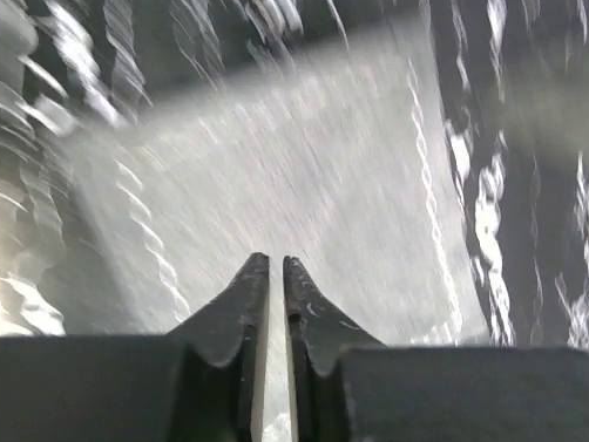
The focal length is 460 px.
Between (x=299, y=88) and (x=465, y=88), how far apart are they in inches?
5.40

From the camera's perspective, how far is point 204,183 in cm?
26.8

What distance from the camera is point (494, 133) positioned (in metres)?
0.361

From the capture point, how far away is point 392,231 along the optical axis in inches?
13.12

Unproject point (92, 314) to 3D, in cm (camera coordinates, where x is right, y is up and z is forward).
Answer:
(-11.4, -5.3, 25.6)

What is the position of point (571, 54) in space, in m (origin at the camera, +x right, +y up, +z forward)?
(0.234, 0.141, 0.383)

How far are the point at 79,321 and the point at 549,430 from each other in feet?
0.869

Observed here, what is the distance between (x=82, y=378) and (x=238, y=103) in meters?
0.252

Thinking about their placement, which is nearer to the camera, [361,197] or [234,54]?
[234,54]

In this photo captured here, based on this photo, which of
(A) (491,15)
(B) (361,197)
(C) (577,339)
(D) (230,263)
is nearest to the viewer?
(D) (230,263)

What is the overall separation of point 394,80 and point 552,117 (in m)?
0.165

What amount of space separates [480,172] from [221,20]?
22.8 centimetres

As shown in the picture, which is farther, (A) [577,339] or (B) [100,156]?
(A) [577,339]

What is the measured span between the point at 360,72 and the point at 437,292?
180 mm

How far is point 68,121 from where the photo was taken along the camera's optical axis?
234 millimetres

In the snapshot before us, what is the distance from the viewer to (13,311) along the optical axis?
9.39 inches

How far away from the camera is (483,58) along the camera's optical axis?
13.52 inches

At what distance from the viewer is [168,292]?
0.272m

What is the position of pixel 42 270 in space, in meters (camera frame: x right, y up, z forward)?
(-0.135, -0.026, 0.241)

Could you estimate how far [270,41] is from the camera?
272 mm

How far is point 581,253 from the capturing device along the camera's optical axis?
17.01 inches

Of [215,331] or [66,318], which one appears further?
[66,318]

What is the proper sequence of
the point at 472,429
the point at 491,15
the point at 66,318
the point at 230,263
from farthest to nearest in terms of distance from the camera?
1. the point at 491,15
2. the point at 230,263
3. the point at 66,318
4. the point at 472,429
